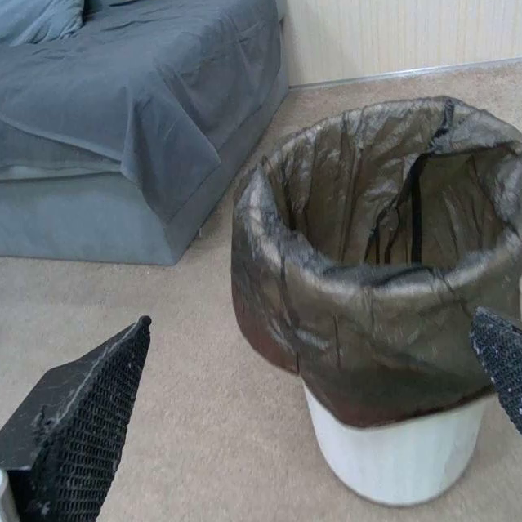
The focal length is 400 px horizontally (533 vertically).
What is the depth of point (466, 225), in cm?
44.6
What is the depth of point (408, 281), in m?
0.274
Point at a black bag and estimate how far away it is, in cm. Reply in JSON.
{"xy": [390, 220], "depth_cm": 51.7}
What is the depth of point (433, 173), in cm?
44.8
